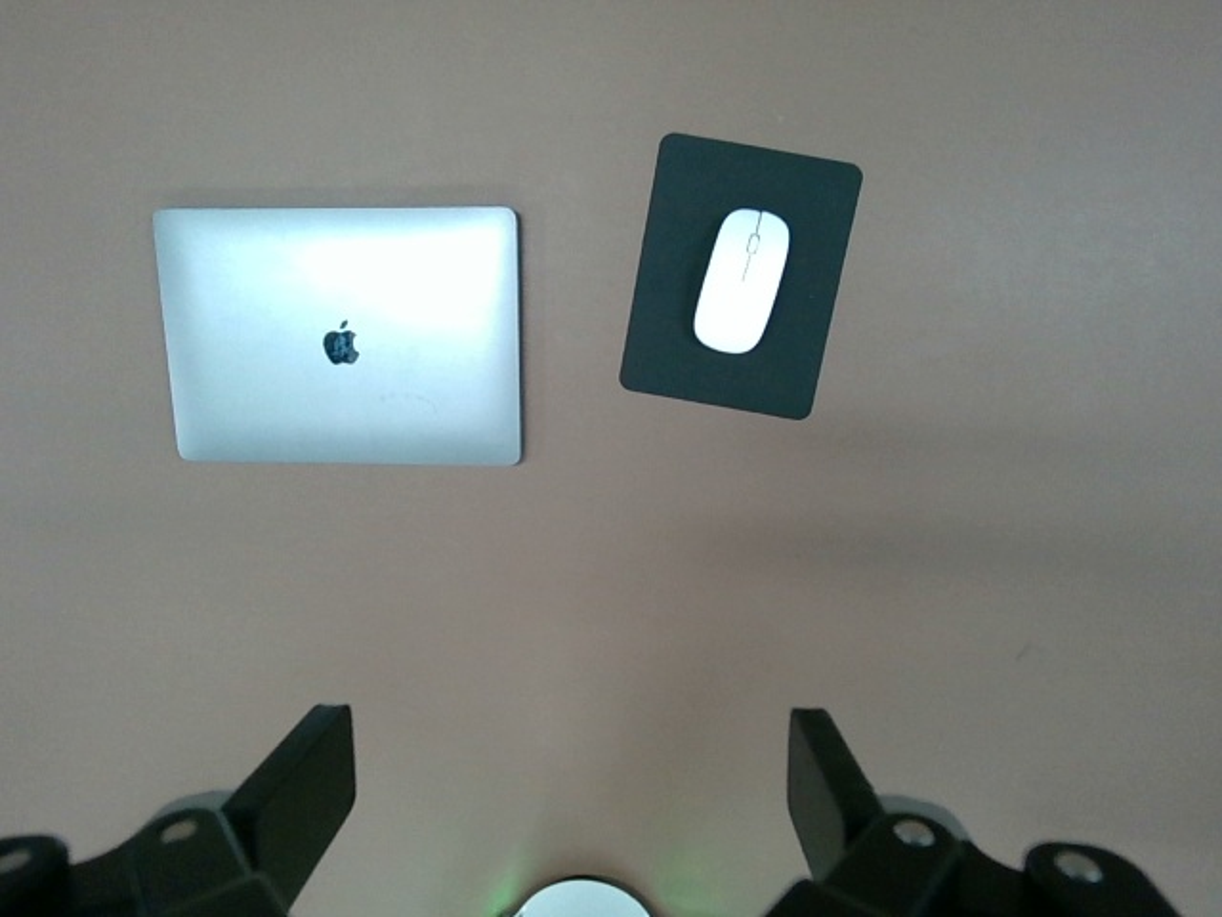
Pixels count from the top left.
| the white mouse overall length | 113 mm |
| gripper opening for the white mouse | 57 mm |
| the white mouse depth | 577 mm |
